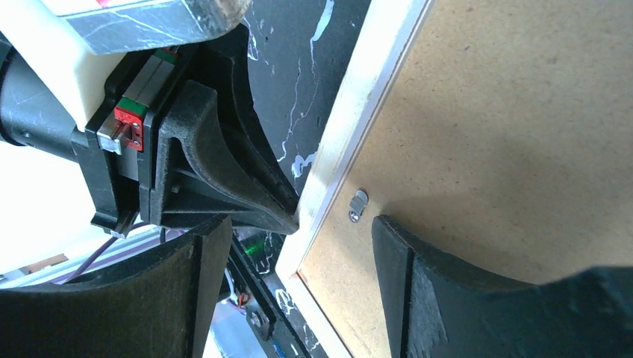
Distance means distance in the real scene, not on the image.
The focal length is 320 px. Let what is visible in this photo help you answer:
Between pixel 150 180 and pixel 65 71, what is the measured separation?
0.053 metres

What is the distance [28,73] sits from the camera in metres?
0.108

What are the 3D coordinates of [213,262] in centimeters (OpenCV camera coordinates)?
(-3.9, 3.0, 12.1)

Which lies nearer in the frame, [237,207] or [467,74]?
[467,74]

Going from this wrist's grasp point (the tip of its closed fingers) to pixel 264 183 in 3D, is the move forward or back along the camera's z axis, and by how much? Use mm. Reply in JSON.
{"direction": "forward", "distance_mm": 26}

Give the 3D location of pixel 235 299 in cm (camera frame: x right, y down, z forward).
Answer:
(-10.9, 15.6, 43.0)

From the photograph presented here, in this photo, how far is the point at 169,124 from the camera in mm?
97

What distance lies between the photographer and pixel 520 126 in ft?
0.308

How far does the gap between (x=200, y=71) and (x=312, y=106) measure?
0.242ft

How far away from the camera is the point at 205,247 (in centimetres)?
11.3

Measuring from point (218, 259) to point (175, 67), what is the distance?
0.073 m

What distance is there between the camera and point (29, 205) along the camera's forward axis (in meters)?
0.541

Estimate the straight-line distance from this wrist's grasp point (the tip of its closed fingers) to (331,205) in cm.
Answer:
3.5

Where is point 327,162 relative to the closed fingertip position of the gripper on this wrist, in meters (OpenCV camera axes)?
(0.013, -0.027, 0.008)

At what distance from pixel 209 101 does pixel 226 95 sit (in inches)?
1.02

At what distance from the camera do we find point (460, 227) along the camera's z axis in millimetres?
121

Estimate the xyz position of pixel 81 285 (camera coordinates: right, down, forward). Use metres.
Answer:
(-0.047, 0.021, 0.064)

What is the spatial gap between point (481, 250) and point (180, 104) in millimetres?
115

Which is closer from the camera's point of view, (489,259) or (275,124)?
(489,259)

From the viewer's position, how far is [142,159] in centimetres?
11.1

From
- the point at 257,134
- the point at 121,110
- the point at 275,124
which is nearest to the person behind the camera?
the point at 121,110

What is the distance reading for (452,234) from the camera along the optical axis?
12.5 cm

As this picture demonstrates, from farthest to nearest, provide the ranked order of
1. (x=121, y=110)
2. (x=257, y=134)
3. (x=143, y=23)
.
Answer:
1. (x=257, y=134)
2. (x=121, y=110)
3. (x=143, y=23)

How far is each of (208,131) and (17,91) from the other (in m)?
0.065

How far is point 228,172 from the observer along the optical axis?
0.139 metres

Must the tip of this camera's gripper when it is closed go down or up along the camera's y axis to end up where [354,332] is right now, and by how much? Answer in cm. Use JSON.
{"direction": "down", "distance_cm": 7.8}

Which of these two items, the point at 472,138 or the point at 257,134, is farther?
the point at 257,134
